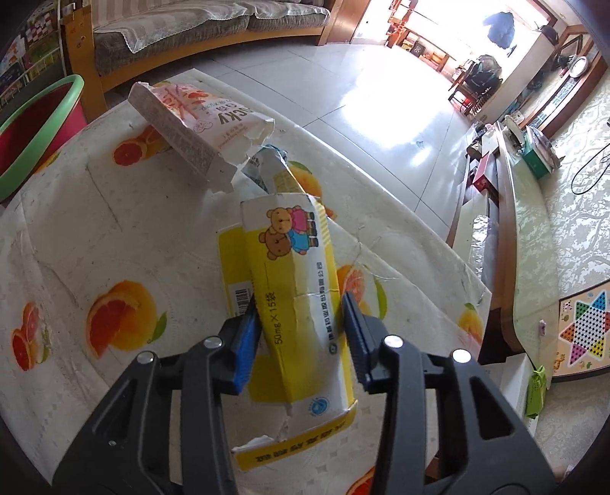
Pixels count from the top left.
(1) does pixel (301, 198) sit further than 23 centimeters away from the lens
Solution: no
